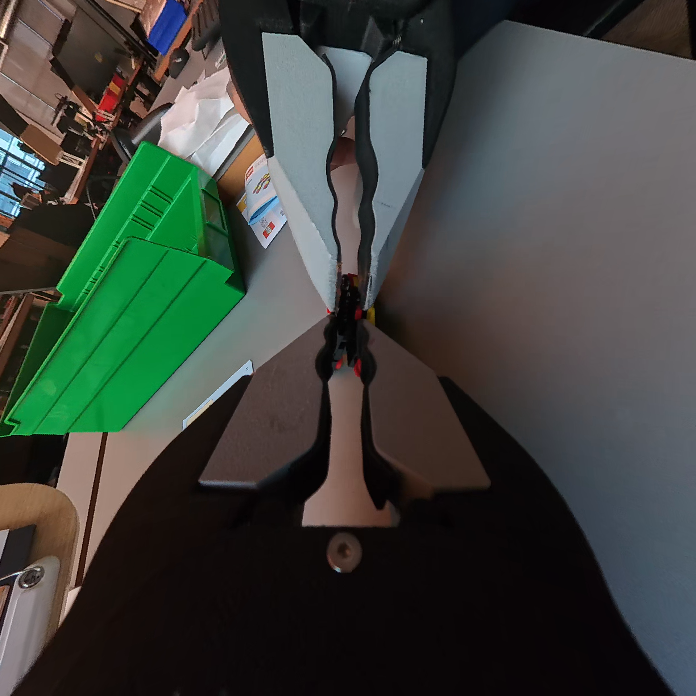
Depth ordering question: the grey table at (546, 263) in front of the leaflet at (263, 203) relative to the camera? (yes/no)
Yes.
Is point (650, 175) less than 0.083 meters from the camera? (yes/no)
No.
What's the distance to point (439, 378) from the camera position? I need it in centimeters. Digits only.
9.4
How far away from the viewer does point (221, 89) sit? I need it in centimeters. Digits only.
32.2
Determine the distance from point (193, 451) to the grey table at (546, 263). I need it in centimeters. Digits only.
15.3
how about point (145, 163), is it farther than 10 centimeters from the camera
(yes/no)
Yes.
